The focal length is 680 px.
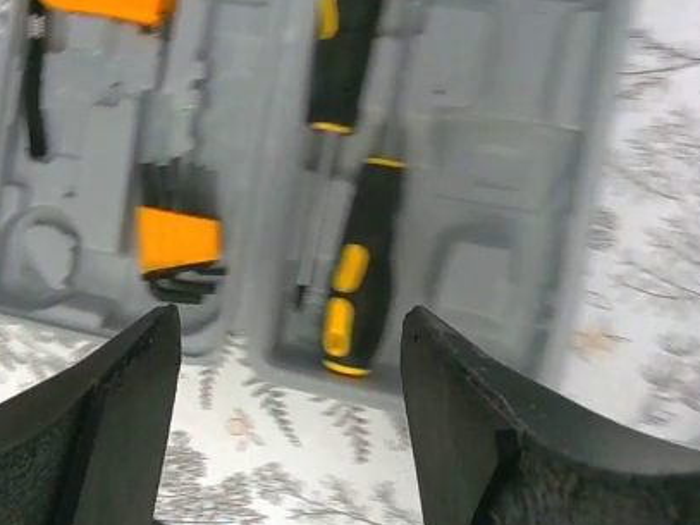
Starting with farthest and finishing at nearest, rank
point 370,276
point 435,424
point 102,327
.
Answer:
point 102,327, point 370,276, point 435,424

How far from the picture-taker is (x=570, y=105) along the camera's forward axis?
259mm

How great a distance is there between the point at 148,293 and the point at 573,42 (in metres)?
0.200

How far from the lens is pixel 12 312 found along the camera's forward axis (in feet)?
0.928

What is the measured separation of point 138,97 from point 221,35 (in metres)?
0.043

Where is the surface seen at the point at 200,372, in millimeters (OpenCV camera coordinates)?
(-67, 49, 297)

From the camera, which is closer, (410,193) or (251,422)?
(410,193)

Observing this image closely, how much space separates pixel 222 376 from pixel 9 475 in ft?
0.777

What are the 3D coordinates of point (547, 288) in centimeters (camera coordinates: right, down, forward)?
(7.4, 1.0, 26.3)

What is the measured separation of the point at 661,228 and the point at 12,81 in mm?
276

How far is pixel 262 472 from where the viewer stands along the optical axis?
0.971 feet

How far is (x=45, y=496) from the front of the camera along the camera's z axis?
7.1cm

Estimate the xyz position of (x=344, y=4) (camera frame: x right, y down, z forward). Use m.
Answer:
(-0.002, -0.099, 0.254)

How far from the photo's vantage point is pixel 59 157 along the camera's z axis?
28.7 cm

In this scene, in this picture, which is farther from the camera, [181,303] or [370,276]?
[181,303]

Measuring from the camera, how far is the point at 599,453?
0.242 feet

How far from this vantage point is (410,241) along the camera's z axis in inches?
10.74

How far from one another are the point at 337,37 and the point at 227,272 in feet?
0.347

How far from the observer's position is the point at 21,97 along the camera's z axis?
0.929 feet

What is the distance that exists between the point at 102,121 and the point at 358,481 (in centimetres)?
18.8

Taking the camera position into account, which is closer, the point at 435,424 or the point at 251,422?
the point at 435,424

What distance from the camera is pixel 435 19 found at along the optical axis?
26.0 cm

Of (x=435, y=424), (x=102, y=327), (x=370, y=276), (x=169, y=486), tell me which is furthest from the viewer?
(x=169, y=486)
